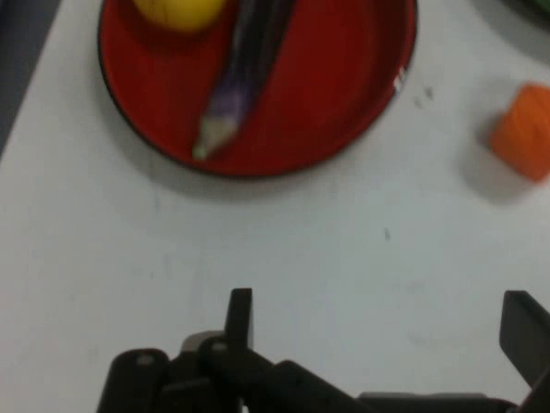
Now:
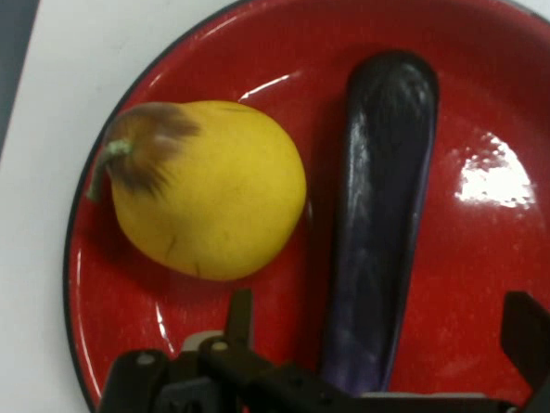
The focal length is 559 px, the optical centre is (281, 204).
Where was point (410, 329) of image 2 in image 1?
[278, 72]
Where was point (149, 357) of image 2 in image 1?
on the gripper
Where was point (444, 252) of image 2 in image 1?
[303, 34]
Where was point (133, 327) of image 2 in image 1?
[130, 56]
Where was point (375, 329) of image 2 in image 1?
[251, 52]
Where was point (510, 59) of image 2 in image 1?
out of view
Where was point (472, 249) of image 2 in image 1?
[318, 33]
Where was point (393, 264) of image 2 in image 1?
[264, 20]
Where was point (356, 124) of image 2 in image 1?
out of view
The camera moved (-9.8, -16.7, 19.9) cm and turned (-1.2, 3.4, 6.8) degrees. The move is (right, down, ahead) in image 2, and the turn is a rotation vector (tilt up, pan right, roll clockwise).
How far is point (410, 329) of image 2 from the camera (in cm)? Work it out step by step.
Match in image 1: (278, 72)
Lens distortion: small
Without the rotation = (278, 72) rotated by (1.2, -3.4, -6.8) degrees = (228, 62)
Shift in y = 62 − 329 = -267 px
Pixels from centre = 62 − 204 = -142 px
Depth = (focal length × move down − pixels from centre × move ahead) / shift = (559 × (-16.7) − (-142) × 19.9) / (-267) = (-9335.3 − (-2825.8)) / (-267) = -6509.5 / (-267) = 24.4 cm
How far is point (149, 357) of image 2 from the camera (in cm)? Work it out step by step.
Match in image 1: it moves with the camera, so can't triangulate
Depth by eye ≈ 12.2 cm
